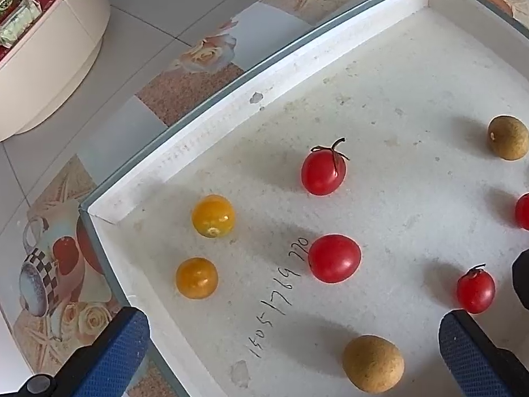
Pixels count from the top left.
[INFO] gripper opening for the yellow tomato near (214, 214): 21 mm
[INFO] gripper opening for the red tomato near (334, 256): 24 mm
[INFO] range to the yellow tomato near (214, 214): 168 mm
